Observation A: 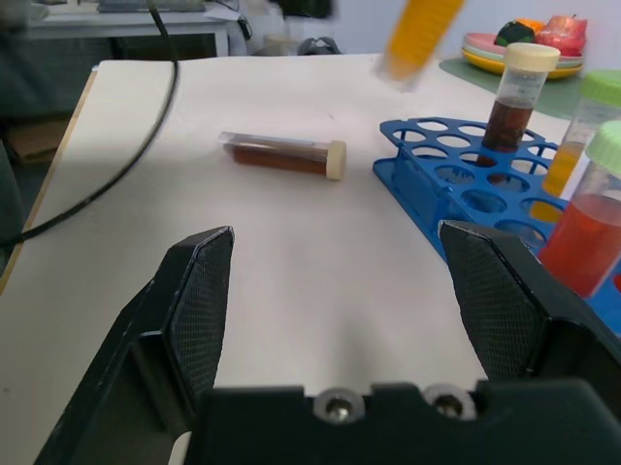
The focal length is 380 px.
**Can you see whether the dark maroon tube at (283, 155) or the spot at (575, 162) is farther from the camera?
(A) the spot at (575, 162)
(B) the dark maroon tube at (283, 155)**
B

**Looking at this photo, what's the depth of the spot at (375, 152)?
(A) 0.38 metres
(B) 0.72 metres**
A

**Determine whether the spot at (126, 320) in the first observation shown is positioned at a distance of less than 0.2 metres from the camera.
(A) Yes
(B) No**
A

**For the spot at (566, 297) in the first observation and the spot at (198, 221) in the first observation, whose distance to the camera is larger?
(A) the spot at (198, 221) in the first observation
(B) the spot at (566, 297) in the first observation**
A

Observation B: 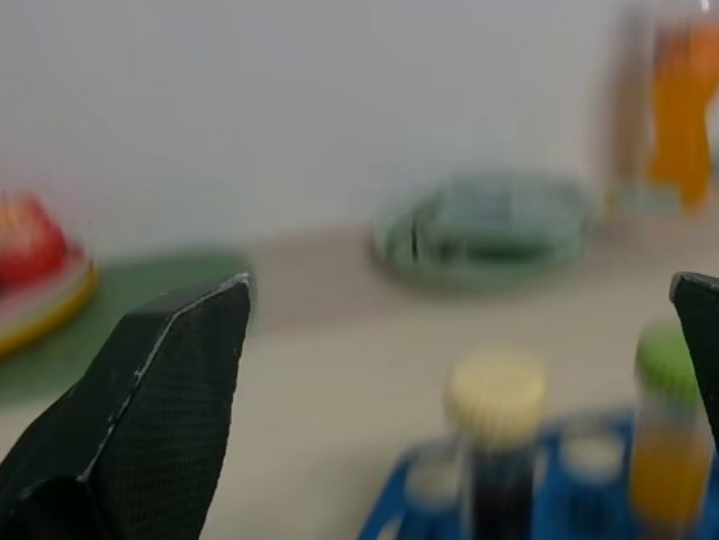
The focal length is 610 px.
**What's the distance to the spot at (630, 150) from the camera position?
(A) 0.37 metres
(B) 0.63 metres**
B

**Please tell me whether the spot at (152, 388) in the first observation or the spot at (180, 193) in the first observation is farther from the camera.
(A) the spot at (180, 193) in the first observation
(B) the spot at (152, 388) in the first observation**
A

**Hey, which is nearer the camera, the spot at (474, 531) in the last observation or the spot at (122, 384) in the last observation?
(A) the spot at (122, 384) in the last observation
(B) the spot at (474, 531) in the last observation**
A

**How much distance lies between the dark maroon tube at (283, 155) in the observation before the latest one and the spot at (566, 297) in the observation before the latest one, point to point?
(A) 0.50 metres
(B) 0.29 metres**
B

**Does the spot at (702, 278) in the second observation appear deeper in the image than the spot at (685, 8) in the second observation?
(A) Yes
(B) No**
B

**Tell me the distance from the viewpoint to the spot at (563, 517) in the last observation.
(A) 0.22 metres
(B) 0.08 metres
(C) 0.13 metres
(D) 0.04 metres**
A

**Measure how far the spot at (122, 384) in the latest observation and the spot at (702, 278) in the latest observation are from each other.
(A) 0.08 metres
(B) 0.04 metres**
A

